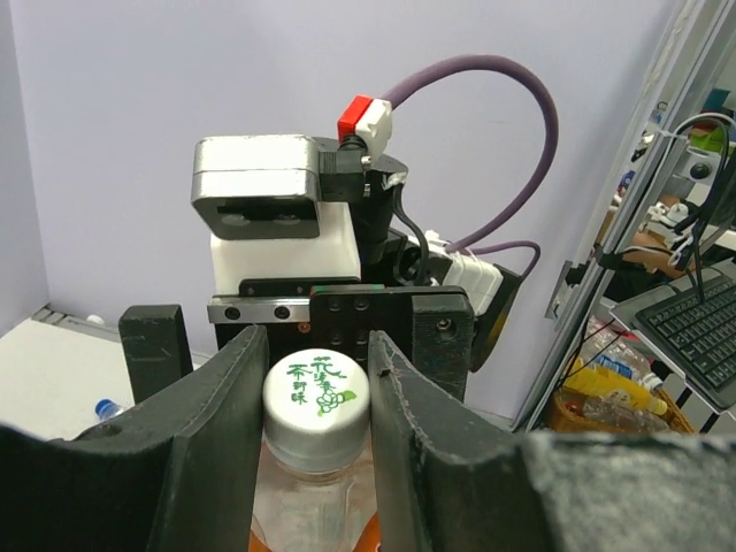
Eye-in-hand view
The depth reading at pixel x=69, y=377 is 872 millimetres.
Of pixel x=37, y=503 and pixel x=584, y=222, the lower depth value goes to pixel x=37, y=503.
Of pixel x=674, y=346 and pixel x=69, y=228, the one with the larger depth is pixel x=69, y=228.
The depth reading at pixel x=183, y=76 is 802 millimetres.
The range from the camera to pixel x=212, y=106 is 819 millimetres.
